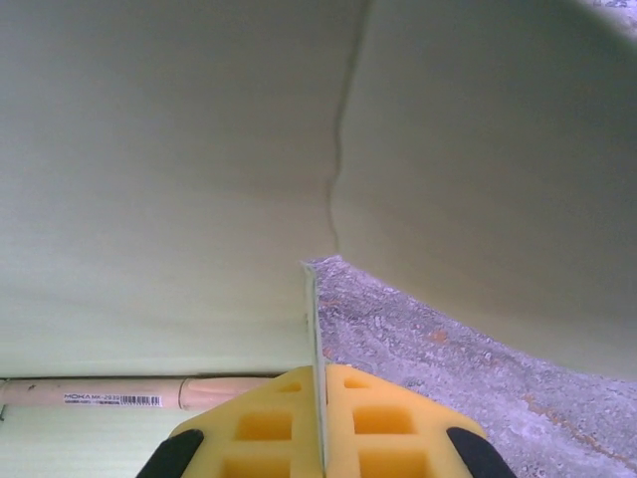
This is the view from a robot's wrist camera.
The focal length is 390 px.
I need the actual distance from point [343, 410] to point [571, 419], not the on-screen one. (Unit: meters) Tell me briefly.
In the real scene, point [343, 410] and point [571, 419] are separated by 0.155 m, point to point.

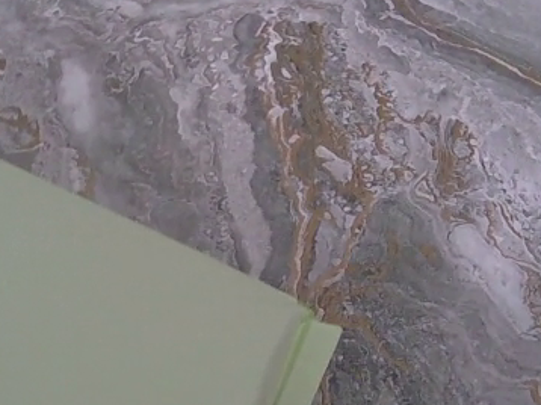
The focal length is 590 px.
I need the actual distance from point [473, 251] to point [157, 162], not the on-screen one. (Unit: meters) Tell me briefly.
In the real scene, point [473, 251] and point [157, 162] are separated by 0.111 m, point to point.

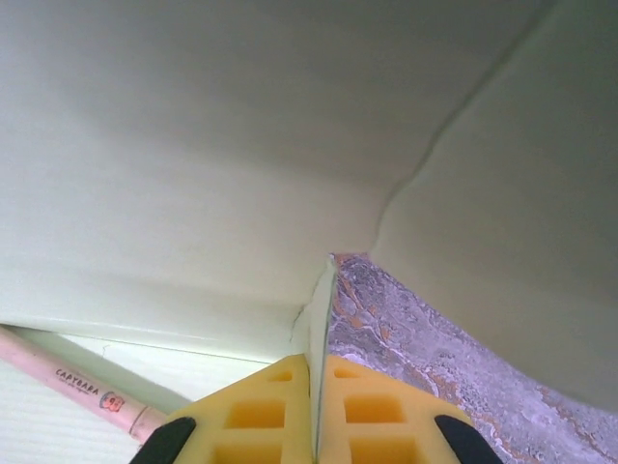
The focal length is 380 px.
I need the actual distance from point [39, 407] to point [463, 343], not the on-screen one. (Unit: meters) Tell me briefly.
In the real scene, point [39, 407] and point [463, 343] are separated by 0.197 m, point to point.

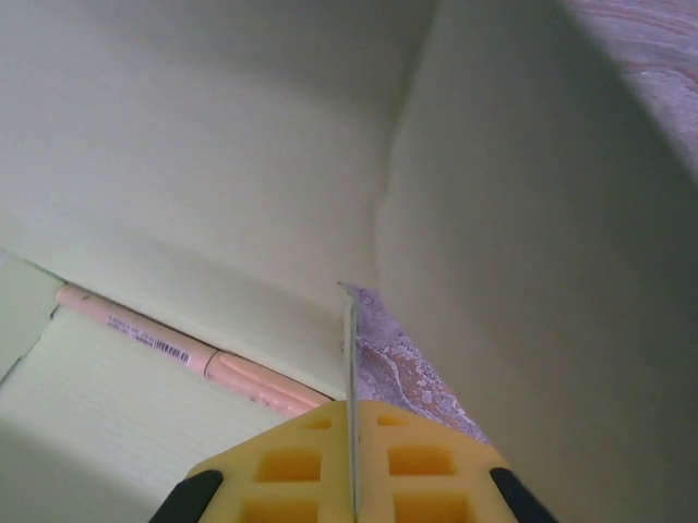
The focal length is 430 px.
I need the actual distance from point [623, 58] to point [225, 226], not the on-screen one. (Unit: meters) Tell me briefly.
In the real scene, point [623, 58] and point [225, 226] are separated by 0.236 m, point to point.

